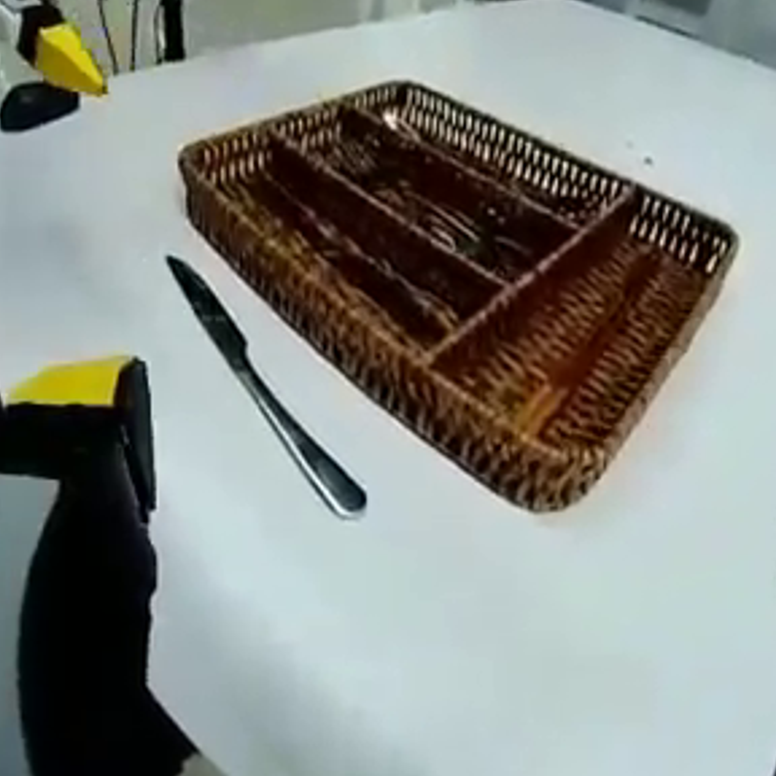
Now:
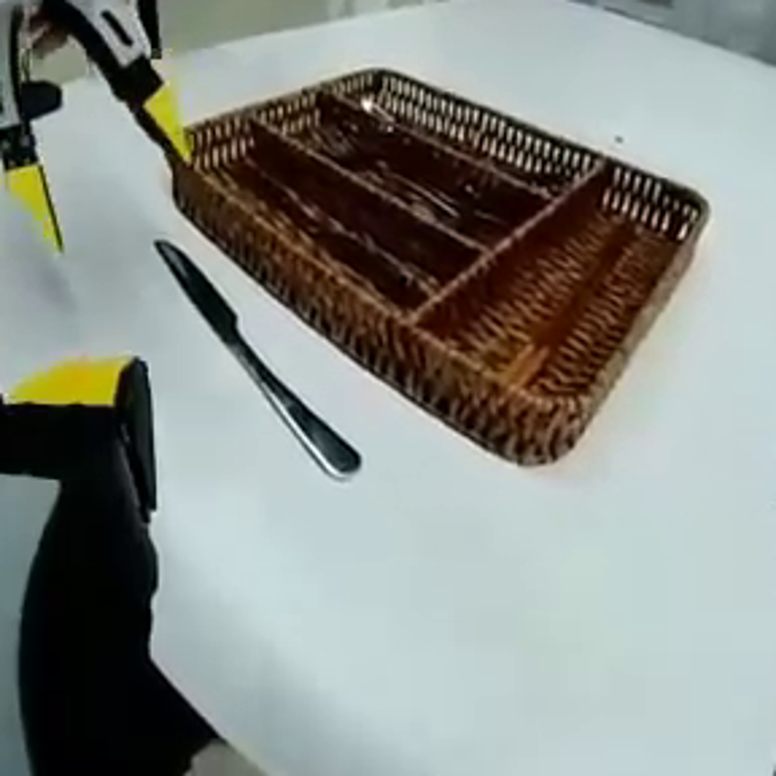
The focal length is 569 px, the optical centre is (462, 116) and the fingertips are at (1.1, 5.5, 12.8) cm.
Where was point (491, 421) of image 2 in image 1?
[503, 467]
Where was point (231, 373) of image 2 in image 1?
[237, 397]
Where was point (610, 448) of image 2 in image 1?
[624, 495]
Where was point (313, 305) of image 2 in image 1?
[326, 334]
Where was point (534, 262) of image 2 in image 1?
[557, 295]
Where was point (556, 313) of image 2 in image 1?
[576, 351]
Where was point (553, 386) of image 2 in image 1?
[569, 429]
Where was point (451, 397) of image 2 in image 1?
[463, 437]
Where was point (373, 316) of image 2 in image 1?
[386, 352]
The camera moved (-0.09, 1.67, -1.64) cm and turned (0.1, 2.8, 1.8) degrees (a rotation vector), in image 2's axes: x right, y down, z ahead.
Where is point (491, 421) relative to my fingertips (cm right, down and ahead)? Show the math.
Same point in image 1: (503, 467)
Lens distortion: too large to triangulate
Estimated depth ~ 24.6 cm
Right of the camera ~ 1.4 cm
Down from the camera ~ 14.7 cm
Offset = (right, down, depth) - fingertips = (1.4, 14.7, 24.6) - (1.1, 5.5, 12.8) = (0.3, 9.2, 11.8) cm
Would closing now pinch that exact spot? no
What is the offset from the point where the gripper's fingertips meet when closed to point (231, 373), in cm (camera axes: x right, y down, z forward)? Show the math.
Same point in image 1: (237, 397)
Lens distortion: too large to triangulate
Estimated depth ~ 27.4 cm
Right of the camera ~ -12.9 cm
Down from the camera ~ 14.3 cm
Offset = (right, down, depth) - fingertips = (-12.9, 14.3, 27.4) - (1.1, 5.5, 12.8) = (-14.0, 8.8, 14.6) cm
Would closing now pinch that exact spot? no
